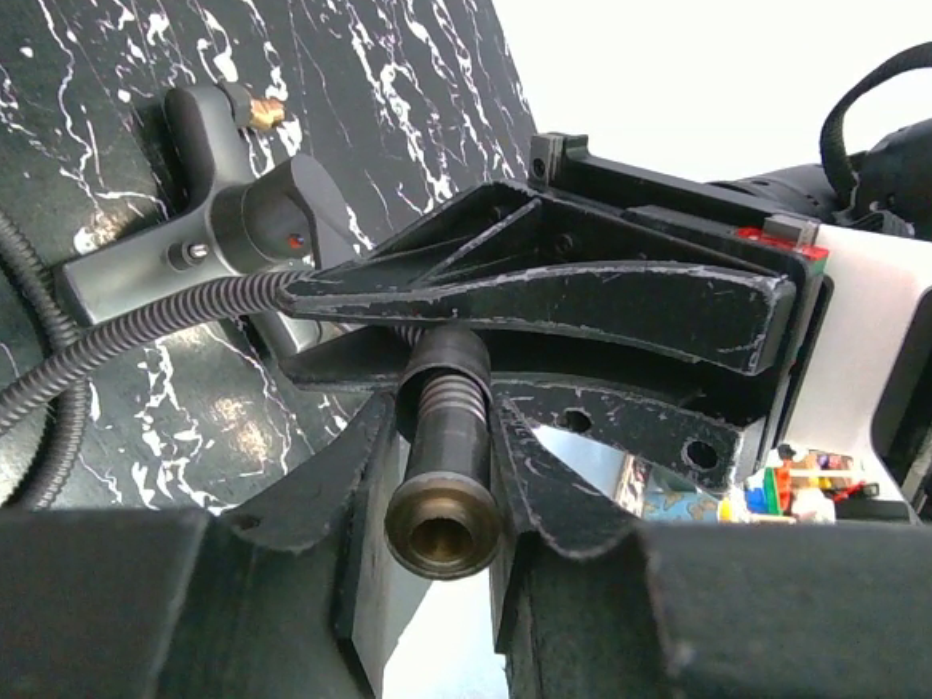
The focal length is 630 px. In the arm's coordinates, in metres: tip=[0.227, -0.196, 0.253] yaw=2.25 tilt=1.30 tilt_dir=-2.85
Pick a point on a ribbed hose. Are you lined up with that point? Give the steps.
Ribbed hose: at (45, 479)
Where the gripper would land, going straight down: (23, 430)
Offset right in the image ≈ 0.009 m
Offset up in the image ≈ -0.023 m
Image right, in the arm's axes = (cos(yaw), sin(yaw)) = (cos(2.25), sin(2.25)) = (-0.628, 0.778)
Image up, in the arm's axes = (-sin(yaw), cos(yaw)) = (-0.778, -0.628)
Move = offset right · image right + offset up · image up = 0.009 · (-0.628, 0.778) + (-0.023) · (-0.778, -0.628) = (0.012, 0.021) m
New position = tip + move = (0.227, -0.196) + (0.012, 0.021) = (0.239, -0.175) m
Distance to move = √(0.012² + 0.021²) = 0.024 m
Lined up (within 0.02 m)? 0.024 ≥ 0.02, so no
